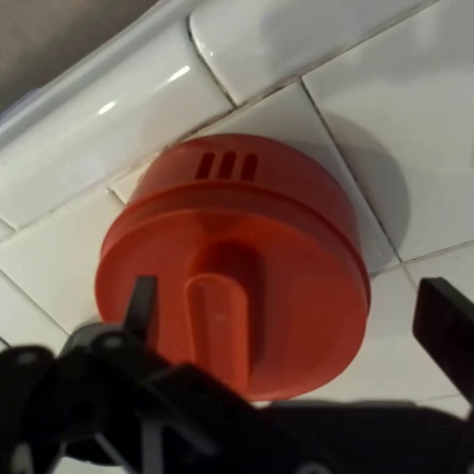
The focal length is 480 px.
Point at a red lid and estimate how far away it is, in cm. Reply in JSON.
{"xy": [233, 226], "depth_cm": 18.4}
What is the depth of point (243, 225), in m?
0.18
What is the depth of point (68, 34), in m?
1.21
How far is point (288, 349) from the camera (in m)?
0.21
